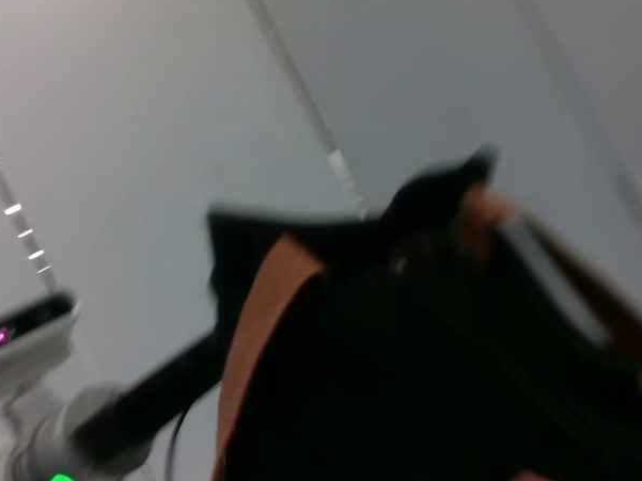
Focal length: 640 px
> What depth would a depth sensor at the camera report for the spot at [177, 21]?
About 0.778 m.
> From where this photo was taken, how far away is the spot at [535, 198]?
About 0.601 m.
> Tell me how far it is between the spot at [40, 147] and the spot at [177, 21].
About 0.217 m.
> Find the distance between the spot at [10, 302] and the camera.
About 0.682 m.
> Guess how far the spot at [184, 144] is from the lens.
About 0.769 m.
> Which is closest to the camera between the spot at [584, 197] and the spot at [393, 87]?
The spot at [584, 197].
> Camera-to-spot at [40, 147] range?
About 0.717 m.
